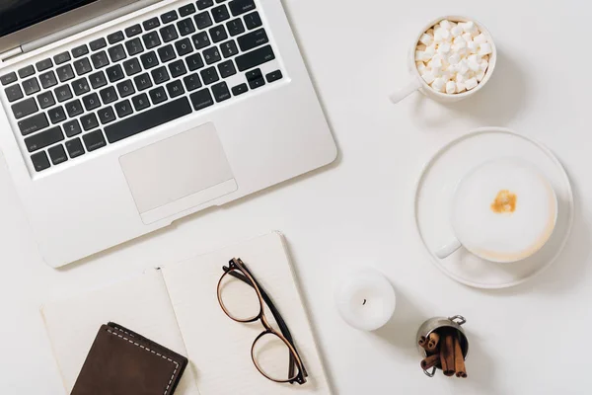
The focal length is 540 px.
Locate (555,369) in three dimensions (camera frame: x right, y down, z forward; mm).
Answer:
(304, 202, 631)

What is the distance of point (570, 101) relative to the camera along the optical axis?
2.03ft

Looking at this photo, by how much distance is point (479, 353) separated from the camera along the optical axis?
0.63 m

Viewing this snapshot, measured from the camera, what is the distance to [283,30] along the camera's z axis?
1.96ft

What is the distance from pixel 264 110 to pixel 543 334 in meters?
0.41

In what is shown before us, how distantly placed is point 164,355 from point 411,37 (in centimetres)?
47

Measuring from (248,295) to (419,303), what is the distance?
0.20m

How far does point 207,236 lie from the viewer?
625mm

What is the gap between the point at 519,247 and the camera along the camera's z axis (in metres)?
0.54

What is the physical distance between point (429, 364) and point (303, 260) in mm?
179

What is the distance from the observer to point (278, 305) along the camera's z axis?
0.62 metres

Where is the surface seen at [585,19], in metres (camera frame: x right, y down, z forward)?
(0.33, -0.20, 0.62)

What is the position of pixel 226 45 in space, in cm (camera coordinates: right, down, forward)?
(-8, -17, 59)

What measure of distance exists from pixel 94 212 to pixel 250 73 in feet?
0.76

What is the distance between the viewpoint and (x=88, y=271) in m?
0.62

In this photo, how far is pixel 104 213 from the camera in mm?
602

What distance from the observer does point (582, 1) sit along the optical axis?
619 millimetres

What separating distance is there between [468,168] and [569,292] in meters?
0.19
